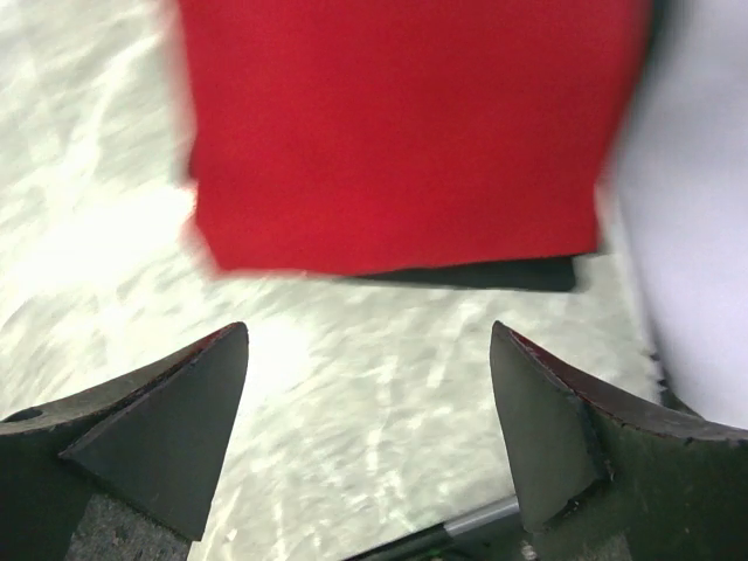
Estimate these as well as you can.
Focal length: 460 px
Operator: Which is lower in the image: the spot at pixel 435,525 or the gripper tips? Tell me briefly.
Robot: In the image, the spot at pixel 435,525 appears lower than the gripper tips.
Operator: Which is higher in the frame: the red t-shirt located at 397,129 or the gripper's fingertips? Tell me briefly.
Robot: The red t-shirt located at 397,129 is higher in the frame.
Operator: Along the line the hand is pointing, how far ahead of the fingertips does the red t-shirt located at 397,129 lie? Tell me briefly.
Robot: Still 15.8 centimeters.
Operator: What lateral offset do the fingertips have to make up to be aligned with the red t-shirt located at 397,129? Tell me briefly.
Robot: Maybe 1.3 centimeters to the right.
